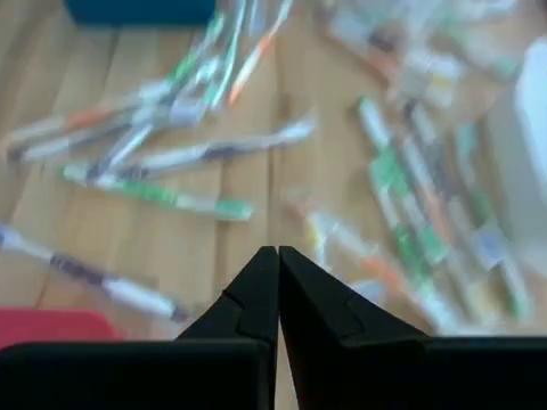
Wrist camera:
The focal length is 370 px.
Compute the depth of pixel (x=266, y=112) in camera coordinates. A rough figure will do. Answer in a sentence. The camera is separated from pixel (x=266, y=112) by 0.37 metres.
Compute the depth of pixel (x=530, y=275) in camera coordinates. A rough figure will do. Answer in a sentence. The camera is separated from pixel (x=530, y=275) by 0.31 metres.
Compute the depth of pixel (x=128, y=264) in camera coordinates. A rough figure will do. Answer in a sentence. The camera is separated from pixel (x=128, y=264) by 0.29 metres.
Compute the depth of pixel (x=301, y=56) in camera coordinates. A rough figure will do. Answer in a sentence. The camera is separated from pixel (x=301, y=56) by 0.42 metres.
